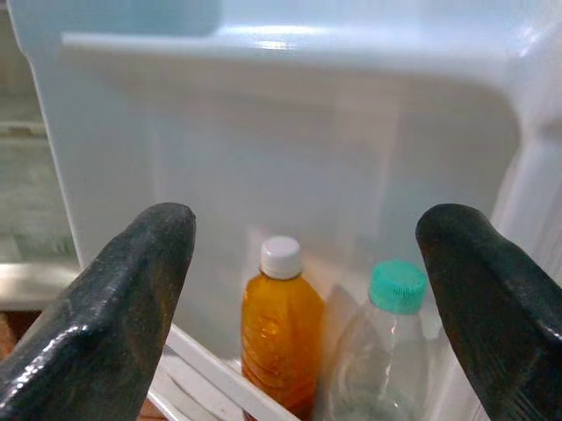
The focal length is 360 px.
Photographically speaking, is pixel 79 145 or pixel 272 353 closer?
pixel 272 353

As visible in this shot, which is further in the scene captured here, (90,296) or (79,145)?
(79,145)

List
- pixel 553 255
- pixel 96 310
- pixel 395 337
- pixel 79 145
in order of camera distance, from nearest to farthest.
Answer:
pixel 96 310
pixel 553 255
pixel 395 337
pixel 79 145

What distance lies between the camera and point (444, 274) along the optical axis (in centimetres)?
8.6

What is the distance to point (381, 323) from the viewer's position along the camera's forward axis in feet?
0.656

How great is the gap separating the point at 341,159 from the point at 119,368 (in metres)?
0.181

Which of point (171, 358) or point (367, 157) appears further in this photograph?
point (171, 358)

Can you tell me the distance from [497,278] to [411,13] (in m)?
0.146

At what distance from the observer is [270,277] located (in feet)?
0.818

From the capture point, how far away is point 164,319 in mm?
77

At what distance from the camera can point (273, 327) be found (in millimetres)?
248

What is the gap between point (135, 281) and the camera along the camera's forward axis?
6.4 centimetres

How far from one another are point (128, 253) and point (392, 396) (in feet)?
0.634

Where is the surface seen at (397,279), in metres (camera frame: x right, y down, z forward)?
(0.064, 0.040, 0.191)

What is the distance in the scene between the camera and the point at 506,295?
64 mm

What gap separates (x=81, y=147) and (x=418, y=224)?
30.1cm

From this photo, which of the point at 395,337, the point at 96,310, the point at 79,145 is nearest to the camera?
the point at 96,310

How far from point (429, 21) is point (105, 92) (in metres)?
0.245

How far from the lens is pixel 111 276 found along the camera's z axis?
0.062 meters

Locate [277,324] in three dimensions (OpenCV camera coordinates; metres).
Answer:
(-0.001, 0.083, 0.247)

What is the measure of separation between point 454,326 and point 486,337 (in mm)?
13

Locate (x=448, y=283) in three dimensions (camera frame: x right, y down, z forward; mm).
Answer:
(41, 19, 85)

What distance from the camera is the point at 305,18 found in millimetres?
211
